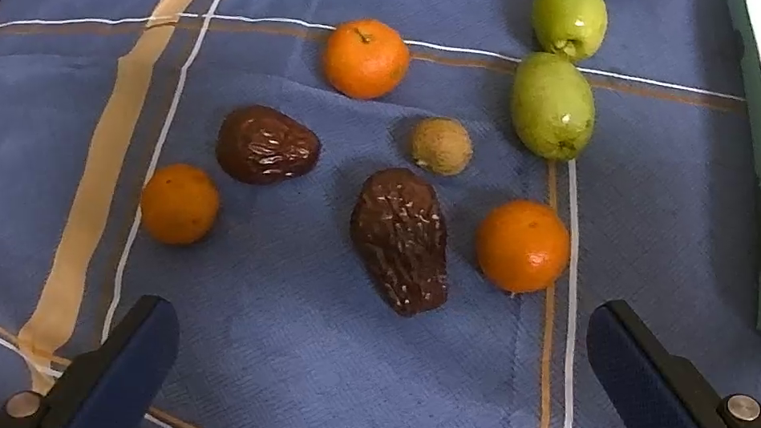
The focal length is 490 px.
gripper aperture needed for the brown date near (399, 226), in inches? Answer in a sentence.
The width across the brown date near (399, 226) works out to 1.3 inches.
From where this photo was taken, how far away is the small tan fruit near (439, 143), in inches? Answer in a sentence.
Seen from the camera, the small tan fruit near (439, 143) lies at a depth of 7.9 inches.
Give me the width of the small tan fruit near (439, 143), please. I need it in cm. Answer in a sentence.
Side to side, the width of the small tan fruit near (439, 143) is about 2.5 centimeters.
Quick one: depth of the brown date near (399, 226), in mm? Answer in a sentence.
The range from the camera to the brown date near (399, 226) is 178 millimeters.
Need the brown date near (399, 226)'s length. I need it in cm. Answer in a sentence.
The maximum extent of the brown date near (399, 226) is roughly 5.5 centimeters.
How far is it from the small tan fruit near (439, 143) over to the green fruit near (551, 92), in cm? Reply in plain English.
Straight-line distance, the small tan fruit near (439, 143) to the green fruit near (551, 92): 5.1 centimeters.
